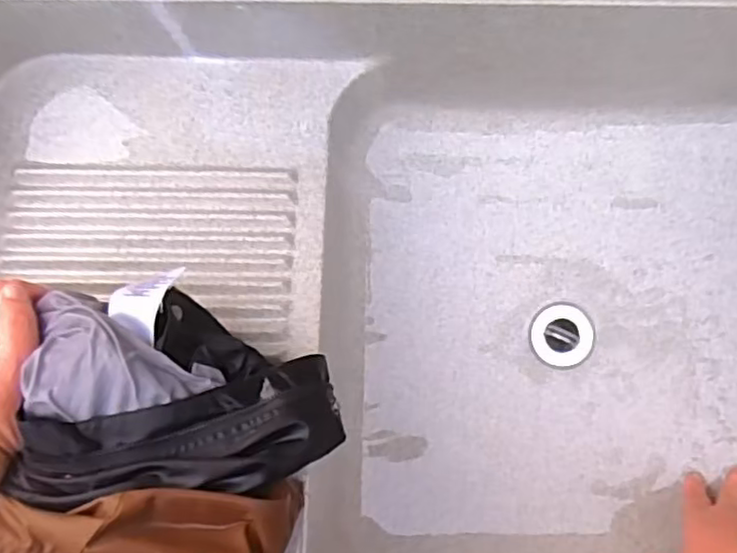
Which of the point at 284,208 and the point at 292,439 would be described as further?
the point at 284,208

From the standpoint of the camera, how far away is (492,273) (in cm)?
62.7

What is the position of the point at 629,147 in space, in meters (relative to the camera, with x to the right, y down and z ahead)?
(0.255, -0.125, 0.617)

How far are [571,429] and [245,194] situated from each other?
366 mm

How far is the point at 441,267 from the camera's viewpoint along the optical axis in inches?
24.69

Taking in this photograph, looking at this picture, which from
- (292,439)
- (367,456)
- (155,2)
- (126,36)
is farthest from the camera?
(367,456)

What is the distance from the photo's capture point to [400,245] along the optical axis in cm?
62.4

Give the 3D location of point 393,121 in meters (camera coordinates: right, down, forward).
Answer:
(0.025, -0.145, 0.615)

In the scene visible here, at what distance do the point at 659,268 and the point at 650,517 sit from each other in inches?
9.27

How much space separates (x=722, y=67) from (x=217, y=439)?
0.509 metres

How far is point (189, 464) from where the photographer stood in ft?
1.267

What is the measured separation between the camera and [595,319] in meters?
0.615

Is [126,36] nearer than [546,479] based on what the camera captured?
Yes

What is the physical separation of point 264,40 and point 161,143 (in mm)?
117

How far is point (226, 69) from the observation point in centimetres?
54.3

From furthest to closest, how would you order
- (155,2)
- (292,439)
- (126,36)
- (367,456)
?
(367,456) → (126,36) → (155,2) → (292,439)

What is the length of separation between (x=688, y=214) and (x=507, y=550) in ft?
1.191

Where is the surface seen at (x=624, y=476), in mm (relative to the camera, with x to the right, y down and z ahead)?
(241, 189, 585)

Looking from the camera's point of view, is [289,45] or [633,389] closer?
[289,45]

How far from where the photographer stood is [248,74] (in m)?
0.541

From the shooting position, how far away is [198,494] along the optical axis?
378 mm

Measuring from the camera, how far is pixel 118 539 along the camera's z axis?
354mm

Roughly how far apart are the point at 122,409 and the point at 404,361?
0.953 feet
